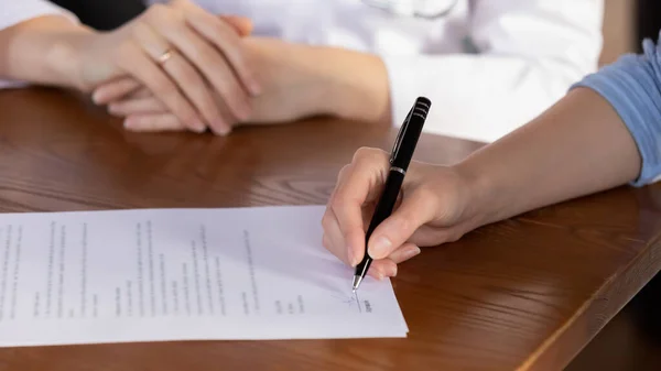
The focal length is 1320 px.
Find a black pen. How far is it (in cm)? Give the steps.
Position in the image: (396, 176)
Endpoints: (354, 291), (422, 97)
Span in the image = √((422 − 354)² + (291 − 97)²) = 206 px
Physical span ≈ 13.4 cm
Distance from the camera = focal length × physical span / span in the image = 1320 × 13.4 / 206 = 85.9 cm
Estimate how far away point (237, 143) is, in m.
1.055
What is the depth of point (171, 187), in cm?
95.1
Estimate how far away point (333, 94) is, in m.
1.126
